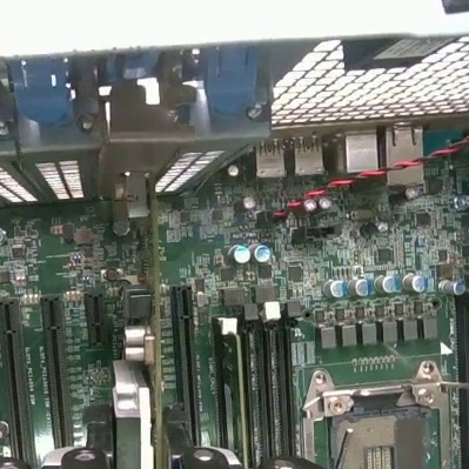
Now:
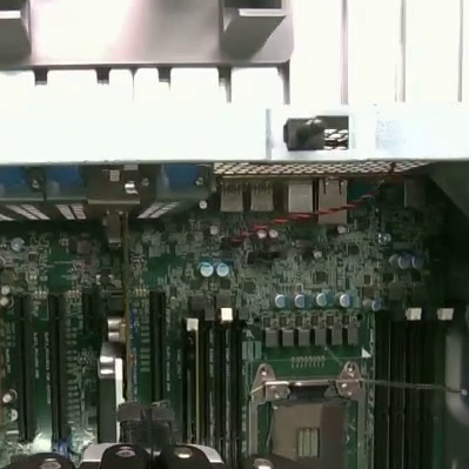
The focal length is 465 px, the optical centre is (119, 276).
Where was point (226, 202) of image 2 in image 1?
[263, 165]
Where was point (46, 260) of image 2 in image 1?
[35, 254]
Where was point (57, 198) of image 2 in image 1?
[36, 149]
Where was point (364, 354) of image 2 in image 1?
[444, 350]
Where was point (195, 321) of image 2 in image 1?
[233, 321]
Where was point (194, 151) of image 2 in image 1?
[276, 19]
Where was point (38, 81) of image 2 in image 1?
hidden
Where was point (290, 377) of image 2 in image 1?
[353, 385]
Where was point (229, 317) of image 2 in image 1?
[276, 314]
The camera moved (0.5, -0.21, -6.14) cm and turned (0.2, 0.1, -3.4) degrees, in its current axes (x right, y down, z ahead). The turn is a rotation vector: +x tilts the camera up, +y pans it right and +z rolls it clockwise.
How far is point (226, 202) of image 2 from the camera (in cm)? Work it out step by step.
Same point in image 1: (263, 165)
Lens distortion: small
Without the rotation = (263, 165) rotated by (-0.2, -0.1, 3.4) degrees = (268, 175)
Shift in x = 268 − 226 = 42 px
Pixels from centre = 268 − 119 = 149 px
Depth = (focal length × move right − pixels from centre × move ahead) ÷ shift = (465 × 0.5 − 149 × (-6.14)) ÷ 42 = (232.5 − (-914.86)) ÷ 42 = 1147.36 ÷ 42 = 27.3 cm
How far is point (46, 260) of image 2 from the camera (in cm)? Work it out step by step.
Same point in image 1: (35, 254)
Lens distortion: small
Without the rotation = (35, 254) rotated by (-0.2, -0.1, 3.4) degrees = (36, 251)
Shift in x = 36 − 46 = -10 px
Pixels from centre = 36 − 119 = -83 px
Depth = (focal length × move right − pixels from centre × move ahead) ÷ shift = (465 × 0.5 − (-83) × (-6.14)) ÷ (-10) = (232.5 − 509.62) ÷ (-10) = -277.12 ÷ (-10) = 27.7 cm
